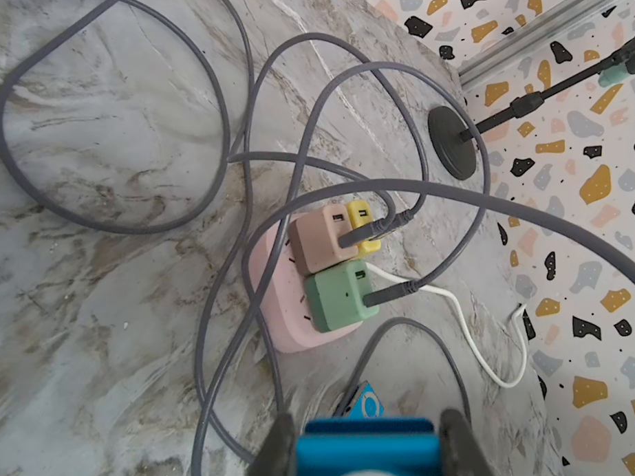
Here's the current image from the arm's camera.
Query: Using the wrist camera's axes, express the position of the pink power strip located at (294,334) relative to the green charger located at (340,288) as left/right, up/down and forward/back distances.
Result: 0.033 meters left / 0.032 meters down / 0.003 meters forward
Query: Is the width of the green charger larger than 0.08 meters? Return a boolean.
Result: False
